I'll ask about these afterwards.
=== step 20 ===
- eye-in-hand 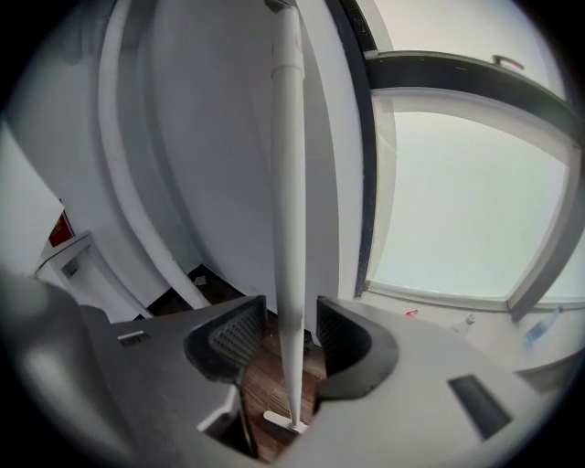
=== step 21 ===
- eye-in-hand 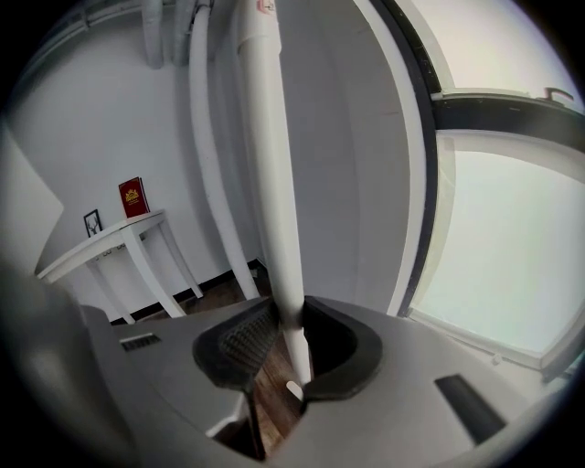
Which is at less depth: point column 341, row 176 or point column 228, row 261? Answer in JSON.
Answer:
{"result": "point column 341, row 176"}
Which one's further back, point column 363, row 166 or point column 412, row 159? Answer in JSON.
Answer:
{"result": "point column 363, row 166"}
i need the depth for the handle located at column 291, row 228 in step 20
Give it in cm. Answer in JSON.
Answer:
{"result_cm": 7.3}
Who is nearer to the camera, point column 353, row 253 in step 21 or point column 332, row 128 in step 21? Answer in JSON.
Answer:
{"result": "point column 332, row 128 in step 21"}
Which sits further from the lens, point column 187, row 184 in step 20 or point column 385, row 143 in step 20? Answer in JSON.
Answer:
{"result": "point column 187, row 184 in step 20"}
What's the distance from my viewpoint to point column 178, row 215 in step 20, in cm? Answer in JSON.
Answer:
{"result_cm": 78.2}
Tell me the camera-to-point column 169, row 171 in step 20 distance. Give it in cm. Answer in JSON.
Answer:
{"result_cm": 48.7}
